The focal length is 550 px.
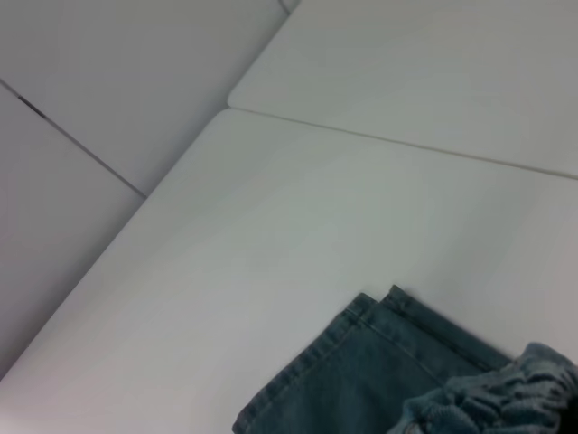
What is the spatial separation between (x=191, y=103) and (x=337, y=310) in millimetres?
495

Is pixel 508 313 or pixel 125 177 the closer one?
pixel 508 313

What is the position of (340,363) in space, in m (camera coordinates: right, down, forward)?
(0.038, 0.123, 0.463)

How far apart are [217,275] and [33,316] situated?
1.135 feet

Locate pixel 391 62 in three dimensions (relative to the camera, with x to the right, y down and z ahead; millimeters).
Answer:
(122, -197, 694)

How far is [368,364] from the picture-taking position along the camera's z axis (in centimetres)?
45.3

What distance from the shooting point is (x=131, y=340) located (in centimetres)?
67.1

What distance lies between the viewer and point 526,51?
0.572 metres

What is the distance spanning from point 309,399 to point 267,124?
1.427 feet

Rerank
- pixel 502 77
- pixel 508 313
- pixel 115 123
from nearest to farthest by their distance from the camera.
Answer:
pixel 508 313
pixel 502 77
pixel 115 123

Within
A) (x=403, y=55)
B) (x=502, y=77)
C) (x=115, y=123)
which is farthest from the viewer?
(x=115, y=123)

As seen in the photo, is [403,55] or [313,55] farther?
[313,55]

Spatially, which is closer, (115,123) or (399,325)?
(399,325)

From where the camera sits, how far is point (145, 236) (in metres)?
0.791

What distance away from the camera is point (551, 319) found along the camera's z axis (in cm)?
40.3

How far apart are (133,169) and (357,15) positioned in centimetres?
40.9

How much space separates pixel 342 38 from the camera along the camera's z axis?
0.795 m

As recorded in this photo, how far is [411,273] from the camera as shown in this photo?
49.5 cm

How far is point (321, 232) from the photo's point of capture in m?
0.591

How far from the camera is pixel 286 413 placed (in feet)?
1.517

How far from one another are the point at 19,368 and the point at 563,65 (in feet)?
2.554

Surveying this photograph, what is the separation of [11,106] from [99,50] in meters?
0.140

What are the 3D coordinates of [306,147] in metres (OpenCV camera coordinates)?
(0.015, -0.090, 0.695)
